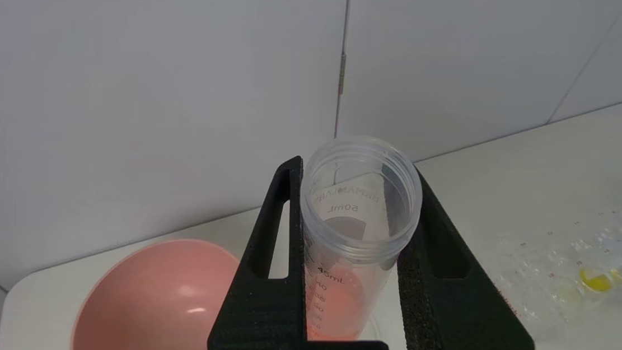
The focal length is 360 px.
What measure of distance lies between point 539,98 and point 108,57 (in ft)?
1.85

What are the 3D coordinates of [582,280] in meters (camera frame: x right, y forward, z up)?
(0.307, 0.400, -0.119)

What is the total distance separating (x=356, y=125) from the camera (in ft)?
1.41

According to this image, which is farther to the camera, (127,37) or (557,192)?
(557,192)

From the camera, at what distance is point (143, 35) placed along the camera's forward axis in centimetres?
27.2

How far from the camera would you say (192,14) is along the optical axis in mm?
275

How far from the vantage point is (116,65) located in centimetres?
28.0

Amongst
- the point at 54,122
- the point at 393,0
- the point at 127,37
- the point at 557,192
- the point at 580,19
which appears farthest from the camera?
the point at 557,192

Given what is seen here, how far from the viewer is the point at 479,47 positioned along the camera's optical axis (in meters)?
0.41

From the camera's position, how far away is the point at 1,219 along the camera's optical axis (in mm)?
338

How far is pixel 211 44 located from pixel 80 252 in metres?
0.29

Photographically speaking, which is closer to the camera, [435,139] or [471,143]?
[435,139]

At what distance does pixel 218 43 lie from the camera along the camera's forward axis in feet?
0.98

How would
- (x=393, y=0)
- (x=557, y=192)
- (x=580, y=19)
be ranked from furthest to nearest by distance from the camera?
(x=557, y=192) > (x=580, y=19) > (x=393, y=0)

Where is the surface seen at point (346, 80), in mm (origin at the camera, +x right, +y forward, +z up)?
(37, 375, 98)

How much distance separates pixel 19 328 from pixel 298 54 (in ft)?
1.28

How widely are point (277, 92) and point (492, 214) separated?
12.79 inches

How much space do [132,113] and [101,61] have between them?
5.1cm

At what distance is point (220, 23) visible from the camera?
28.7 cm

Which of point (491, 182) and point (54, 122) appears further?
point (491, 182)

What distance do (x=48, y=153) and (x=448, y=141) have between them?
48.1 centimetres

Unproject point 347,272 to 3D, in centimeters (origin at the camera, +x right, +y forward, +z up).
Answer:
(1.0, 9.8, -2.6)

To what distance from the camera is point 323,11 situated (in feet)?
1.02
